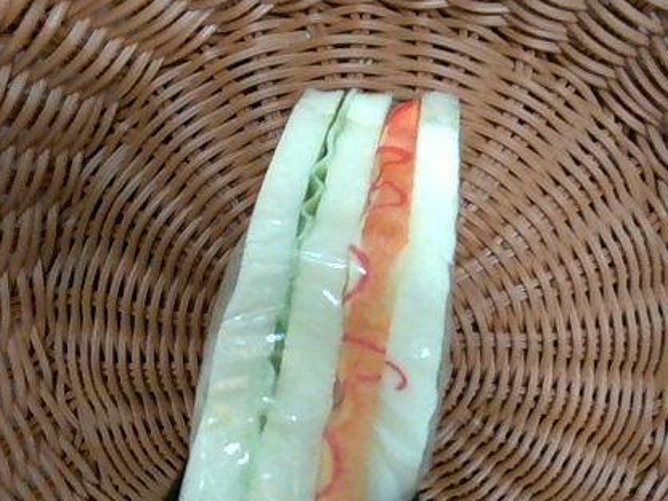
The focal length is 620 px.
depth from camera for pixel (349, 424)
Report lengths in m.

0.124

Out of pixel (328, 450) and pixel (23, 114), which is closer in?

pixel (328, 450)

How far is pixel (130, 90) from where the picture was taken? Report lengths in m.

0.199

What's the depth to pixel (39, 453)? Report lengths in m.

0.215

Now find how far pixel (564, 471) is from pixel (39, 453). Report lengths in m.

0.184

